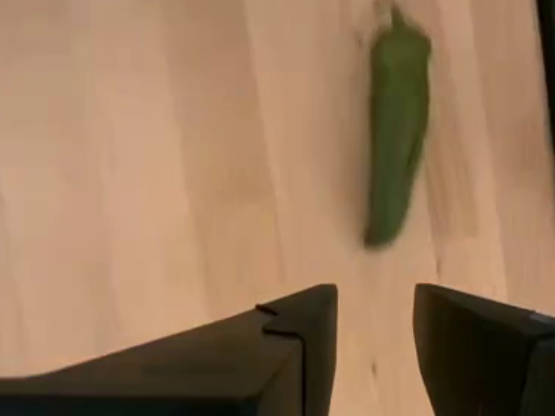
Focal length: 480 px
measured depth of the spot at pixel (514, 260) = 12.0 in
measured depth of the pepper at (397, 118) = 10.7 in
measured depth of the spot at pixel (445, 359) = 3.5 in
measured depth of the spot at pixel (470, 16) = 12.0 in
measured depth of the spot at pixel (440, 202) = 11.8 in
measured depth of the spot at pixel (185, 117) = 11.2 in
